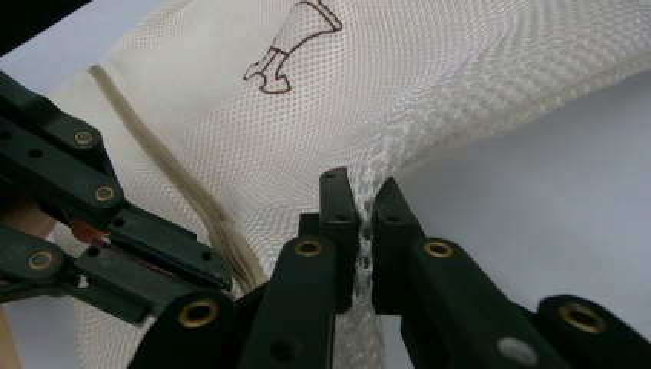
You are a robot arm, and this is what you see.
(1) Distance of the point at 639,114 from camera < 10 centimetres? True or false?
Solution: False
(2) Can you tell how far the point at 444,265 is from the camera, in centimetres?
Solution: About 6.6 centimetres from the camera.
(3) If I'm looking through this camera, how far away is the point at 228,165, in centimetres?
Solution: The camera is 21.2 centimetres from the point at 228,165.
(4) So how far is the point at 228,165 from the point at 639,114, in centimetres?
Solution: 22.9 centimetres
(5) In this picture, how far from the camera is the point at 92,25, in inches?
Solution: Depth: 14.4 inches.
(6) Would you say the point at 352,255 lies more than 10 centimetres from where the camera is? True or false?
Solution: False
